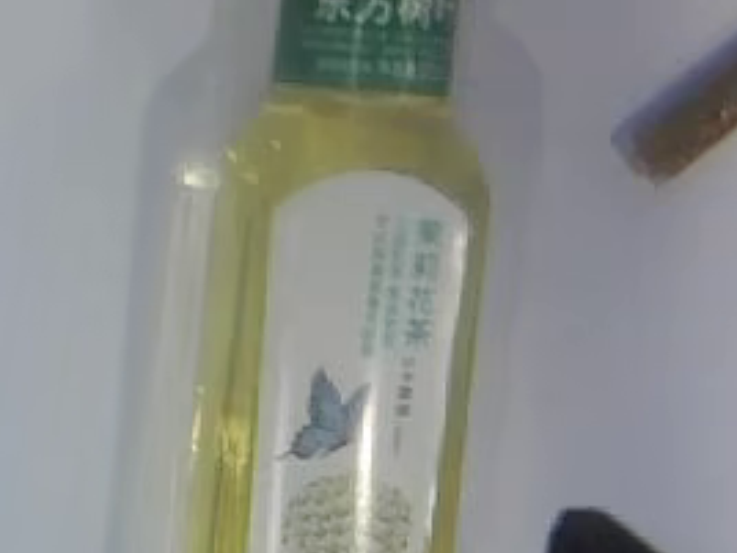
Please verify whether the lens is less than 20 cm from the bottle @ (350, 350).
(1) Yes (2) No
2
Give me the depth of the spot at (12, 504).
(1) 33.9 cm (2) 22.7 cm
1
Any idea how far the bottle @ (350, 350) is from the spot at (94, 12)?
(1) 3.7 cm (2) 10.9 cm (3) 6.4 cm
2
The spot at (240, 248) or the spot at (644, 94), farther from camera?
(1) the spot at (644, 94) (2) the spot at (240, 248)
1
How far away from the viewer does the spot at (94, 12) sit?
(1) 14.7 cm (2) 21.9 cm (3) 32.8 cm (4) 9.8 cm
3
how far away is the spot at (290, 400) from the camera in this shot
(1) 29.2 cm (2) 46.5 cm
1
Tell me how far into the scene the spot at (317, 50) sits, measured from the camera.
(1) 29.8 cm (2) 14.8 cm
1
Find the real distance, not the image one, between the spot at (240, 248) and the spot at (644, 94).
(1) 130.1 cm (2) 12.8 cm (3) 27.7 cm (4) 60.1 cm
2
